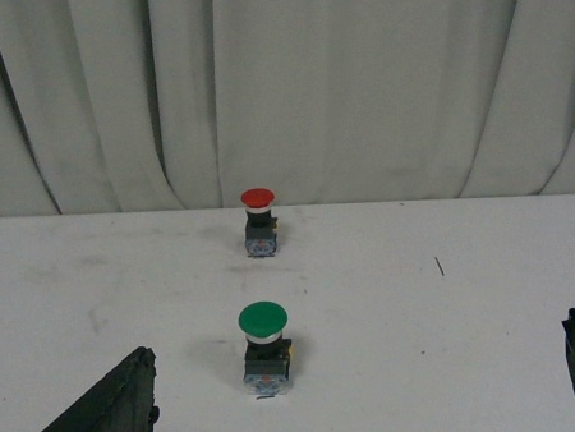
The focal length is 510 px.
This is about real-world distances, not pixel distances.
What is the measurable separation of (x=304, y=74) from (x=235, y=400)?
37.7cm

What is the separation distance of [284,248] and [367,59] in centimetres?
24.4

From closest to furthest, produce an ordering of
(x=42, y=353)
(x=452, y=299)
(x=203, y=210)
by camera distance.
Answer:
1. (x=42, y=353)
2. (x=452, y=299)
3. (x=203, y=210)

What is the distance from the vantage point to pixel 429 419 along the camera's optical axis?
393 millimetres

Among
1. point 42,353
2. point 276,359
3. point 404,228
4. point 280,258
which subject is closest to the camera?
point 276,359

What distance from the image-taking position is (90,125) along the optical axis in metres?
0.643

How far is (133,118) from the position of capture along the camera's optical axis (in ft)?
2.047

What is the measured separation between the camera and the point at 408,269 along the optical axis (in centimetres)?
57.8

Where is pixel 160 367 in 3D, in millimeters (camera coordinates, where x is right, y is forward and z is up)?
(-115, 457, -137)

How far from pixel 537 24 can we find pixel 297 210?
0.367 m

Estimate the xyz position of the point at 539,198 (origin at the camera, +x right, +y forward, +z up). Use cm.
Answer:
(36.0, 71.4, 2.5)

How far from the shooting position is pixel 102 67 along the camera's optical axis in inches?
23.13

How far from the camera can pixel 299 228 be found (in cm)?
66.8

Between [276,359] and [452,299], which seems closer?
[276,359]

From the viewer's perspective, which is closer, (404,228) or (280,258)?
(280,258)

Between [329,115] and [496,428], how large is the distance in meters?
0.401

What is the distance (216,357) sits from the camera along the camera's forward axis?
0.465 m

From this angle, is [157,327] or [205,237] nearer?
[157,327]

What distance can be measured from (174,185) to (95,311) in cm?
22.0

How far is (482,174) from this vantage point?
68.9cm

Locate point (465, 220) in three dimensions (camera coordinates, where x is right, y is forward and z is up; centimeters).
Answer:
(23.6, 66.8, -0.6)

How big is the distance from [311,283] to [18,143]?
1.355 ft

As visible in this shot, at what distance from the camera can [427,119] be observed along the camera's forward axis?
639 millimetres
